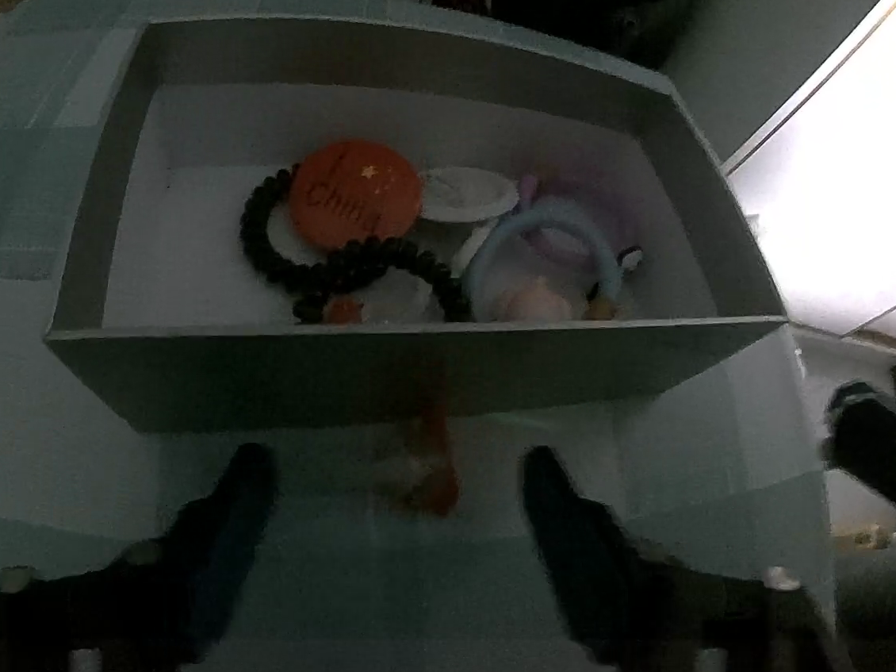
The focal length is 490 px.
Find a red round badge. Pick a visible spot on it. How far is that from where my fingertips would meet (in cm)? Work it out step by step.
Where the fingertips would meet: pixel (393, 463), depth ~ 13.1 cm
Red round badge: pixel (354, 190), depth ~ 14.6 cm
Forward = object depth - fingertip depth = 14.6 - 13.1 = 1.5 cm
Right of the fingertips ~ -1.2 cm
Down from the fingertips ~ -8.0 cm
Straight-line distance = sqrt(forward**2 + right**2 + down**2) = sqrt(1.5**2 + (-1.2)**2 + (-8.0)**2) = 8.2 cm
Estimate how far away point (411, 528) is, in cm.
12.5
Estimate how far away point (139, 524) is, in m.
0.108
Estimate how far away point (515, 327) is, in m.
0.085
